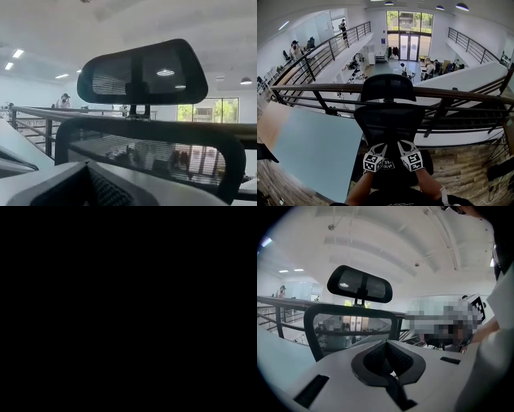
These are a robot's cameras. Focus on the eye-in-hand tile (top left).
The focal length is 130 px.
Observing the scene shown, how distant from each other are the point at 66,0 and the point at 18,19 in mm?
1261

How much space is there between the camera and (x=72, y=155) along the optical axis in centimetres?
39.5

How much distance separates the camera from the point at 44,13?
6.932 ft

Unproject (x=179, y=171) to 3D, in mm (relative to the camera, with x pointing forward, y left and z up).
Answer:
(317, -136, -170)

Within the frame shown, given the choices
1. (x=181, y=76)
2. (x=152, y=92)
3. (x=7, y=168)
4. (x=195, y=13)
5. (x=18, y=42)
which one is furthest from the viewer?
(x=195, y=13)

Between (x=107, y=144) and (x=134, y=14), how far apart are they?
388.8 centimetres

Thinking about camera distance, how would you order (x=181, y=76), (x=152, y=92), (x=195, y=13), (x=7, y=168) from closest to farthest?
(x=7, y=168) < (x=181, y=76) < (x=152, y=92) < (x=195, y=13)

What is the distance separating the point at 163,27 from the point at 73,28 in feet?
8.834

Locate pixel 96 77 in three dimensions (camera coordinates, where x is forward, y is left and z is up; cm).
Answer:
(39.7, 9.9, 8.1)

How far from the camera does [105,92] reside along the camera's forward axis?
399 millimetres

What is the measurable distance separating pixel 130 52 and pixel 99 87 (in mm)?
144

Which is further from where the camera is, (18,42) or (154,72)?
(18,42)

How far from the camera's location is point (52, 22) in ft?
7.627

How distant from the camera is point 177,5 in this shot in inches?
115.50

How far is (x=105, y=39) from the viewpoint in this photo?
3955 mm

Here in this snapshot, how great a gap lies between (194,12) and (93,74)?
13.326 feet

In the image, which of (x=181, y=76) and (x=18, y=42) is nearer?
(x=181, y=76)

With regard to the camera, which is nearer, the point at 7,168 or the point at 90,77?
the point at 7,168

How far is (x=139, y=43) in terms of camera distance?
460.3cm

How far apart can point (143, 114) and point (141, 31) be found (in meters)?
4.298

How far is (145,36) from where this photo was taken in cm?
422.2

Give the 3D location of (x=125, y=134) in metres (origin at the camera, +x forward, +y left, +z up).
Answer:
(0.375, 0.007, -0.090)

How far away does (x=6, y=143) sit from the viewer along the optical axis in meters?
0.696
